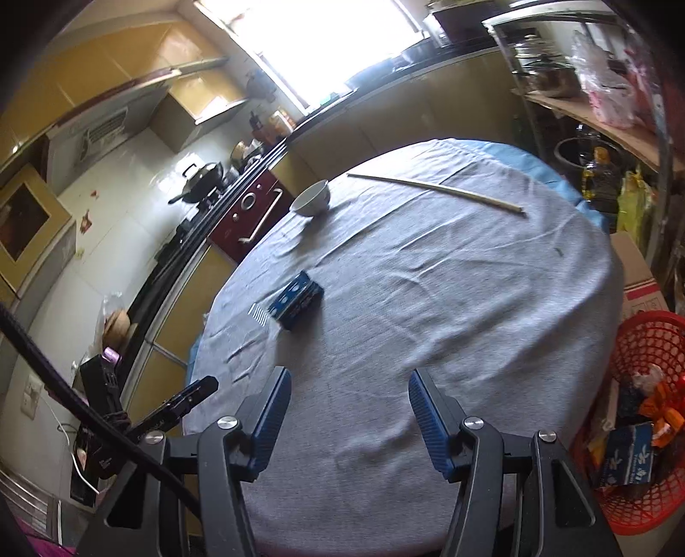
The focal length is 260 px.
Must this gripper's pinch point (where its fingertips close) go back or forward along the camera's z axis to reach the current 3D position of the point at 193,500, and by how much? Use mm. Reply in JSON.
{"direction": "back", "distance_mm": 77}

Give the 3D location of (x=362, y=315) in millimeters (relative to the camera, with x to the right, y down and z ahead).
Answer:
(21, 17, 344)

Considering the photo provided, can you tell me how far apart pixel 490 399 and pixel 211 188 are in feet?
4.784

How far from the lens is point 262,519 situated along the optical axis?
22.7cm

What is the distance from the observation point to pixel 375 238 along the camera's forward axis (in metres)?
0.431

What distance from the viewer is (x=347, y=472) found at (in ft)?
0.726

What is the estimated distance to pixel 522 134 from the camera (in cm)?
100.8

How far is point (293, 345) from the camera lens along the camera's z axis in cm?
39.1

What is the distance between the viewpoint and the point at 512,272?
24.4 centimetres

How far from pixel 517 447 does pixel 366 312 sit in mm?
281

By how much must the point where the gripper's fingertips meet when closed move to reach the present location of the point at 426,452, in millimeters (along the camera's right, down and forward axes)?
(68, 93, 66)

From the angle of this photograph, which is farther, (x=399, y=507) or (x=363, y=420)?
(x=363, y=420)

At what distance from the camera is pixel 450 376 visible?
22.6 centimetres

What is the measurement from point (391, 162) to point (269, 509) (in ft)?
2.430

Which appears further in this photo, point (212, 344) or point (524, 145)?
point (524, 145)

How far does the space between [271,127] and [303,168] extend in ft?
2.320

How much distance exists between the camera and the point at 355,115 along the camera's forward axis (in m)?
1.233

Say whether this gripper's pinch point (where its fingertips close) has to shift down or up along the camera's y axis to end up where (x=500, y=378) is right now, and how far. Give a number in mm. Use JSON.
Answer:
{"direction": "down", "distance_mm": 29}

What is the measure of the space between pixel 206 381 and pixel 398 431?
20.0 cm

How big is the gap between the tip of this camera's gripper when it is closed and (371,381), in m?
0.155

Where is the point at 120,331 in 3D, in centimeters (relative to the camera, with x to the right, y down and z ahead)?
(-89.2, 11.6, 75.2)

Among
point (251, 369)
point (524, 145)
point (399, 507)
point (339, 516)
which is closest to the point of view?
point (399, 507)

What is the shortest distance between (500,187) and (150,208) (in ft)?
5.333

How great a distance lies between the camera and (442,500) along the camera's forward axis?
0.519 feet

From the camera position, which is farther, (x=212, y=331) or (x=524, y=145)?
(x=524, y=145)

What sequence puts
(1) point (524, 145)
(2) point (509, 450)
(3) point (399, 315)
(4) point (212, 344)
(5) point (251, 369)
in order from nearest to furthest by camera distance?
(2) point (509, 450) → (3) point (399, 315) → (5) point (251, 369) → (4) point (212, 344) → (1) point (524, 145)

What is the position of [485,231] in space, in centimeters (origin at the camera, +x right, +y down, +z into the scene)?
(18.0, -9.2, 30.0)
